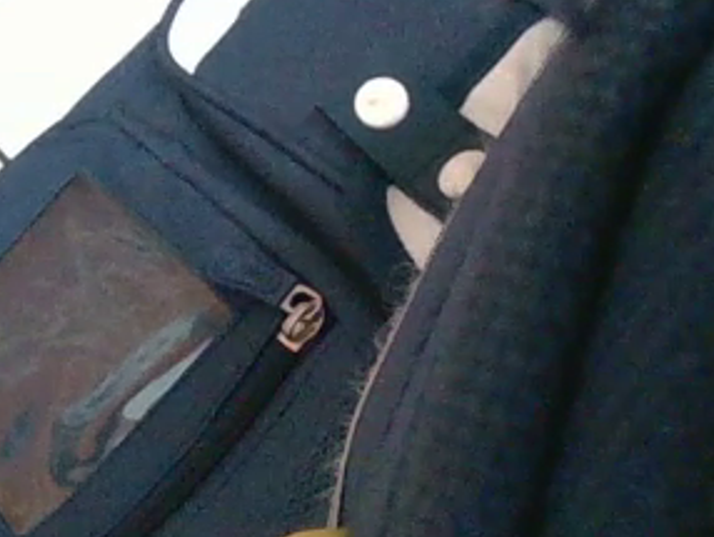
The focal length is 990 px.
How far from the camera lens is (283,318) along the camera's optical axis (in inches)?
9.54

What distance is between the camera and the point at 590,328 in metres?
0.058

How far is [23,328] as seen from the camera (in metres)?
0.273

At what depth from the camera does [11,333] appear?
0.274 meters

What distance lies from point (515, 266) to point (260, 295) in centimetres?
19.2

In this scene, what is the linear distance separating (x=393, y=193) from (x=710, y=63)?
0.617 ft

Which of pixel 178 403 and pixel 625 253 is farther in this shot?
pixel 178 403

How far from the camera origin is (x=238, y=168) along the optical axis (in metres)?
0.273

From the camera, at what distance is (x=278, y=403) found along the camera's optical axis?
0.235 m

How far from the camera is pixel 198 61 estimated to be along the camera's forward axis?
298 millimetres

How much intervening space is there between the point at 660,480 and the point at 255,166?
22.2 cm

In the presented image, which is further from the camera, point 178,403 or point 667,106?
point 178,403

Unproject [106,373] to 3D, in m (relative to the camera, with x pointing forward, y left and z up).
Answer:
(0.255, 0.064, -0.027)

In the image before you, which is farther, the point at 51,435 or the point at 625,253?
the point at 51,435

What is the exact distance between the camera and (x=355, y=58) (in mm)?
268

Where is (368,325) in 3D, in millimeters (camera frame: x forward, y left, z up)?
(234, -3, -13)

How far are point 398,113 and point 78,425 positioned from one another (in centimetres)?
11.3

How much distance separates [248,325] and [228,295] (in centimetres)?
1.2

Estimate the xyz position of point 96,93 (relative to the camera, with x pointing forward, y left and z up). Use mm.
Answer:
(318, 84, 57)

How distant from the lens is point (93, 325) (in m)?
0.264

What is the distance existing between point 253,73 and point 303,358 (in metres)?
0.092
